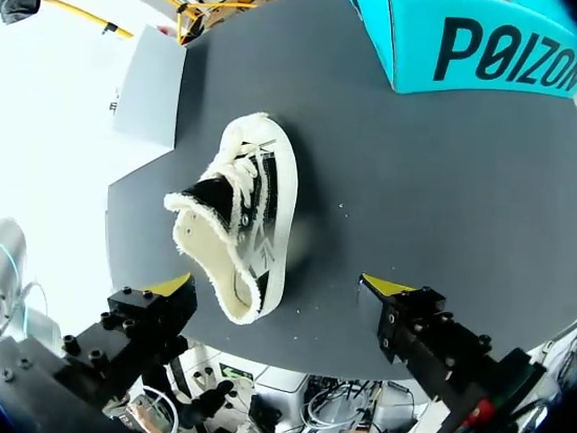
Of the point at (355, 244) and the white canvas shoe seen at (240, 214), is the latter farther from the camera? (Y/N) N
What depth would a depth sensor at the camera report for the point at (465, 176)? Measure in m. In this image, the depth of the point at (465, 176) is roughly 0.188 m.
Would you say the point at (270, 29) sits under 0.6 m away from the camera? (Y/N) Y
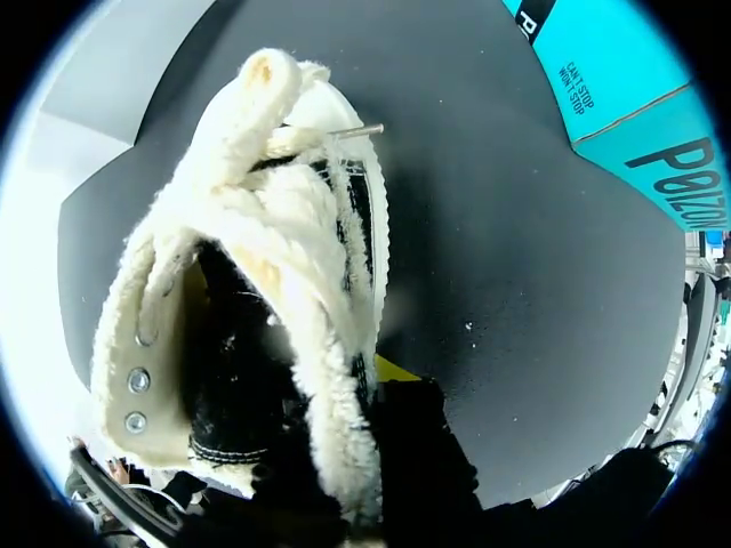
What depth would a depth sensor at the camera report for the point at (463, 344)? Measure in m. In this image, the depth of the point at (463, 344) is roughly 0.126 m.
Would you say the point at (559, 170) sits under 0.2 m away from the camera? (Y/N) Y
